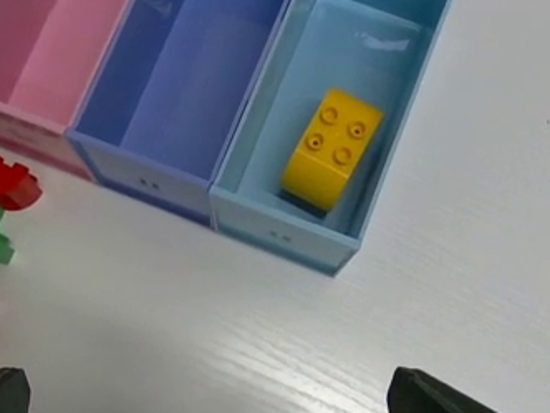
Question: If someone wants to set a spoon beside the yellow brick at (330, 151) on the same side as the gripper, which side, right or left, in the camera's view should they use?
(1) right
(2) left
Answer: 2

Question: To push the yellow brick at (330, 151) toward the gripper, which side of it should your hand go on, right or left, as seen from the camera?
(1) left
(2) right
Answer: 2

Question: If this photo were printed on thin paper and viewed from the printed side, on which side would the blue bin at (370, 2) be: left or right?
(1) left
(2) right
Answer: 2

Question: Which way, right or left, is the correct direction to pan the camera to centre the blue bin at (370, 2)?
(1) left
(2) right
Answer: 2

